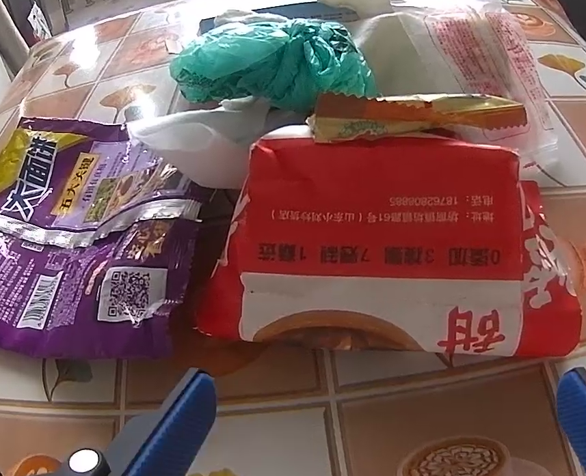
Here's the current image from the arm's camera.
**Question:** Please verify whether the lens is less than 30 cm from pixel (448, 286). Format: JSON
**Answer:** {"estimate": true}

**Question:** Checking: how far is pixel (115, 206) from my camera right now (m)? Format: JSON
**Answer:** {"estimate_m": 0.24}

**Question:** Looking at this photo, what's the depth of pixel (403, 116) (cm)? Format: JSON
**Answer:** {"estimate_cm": 15}

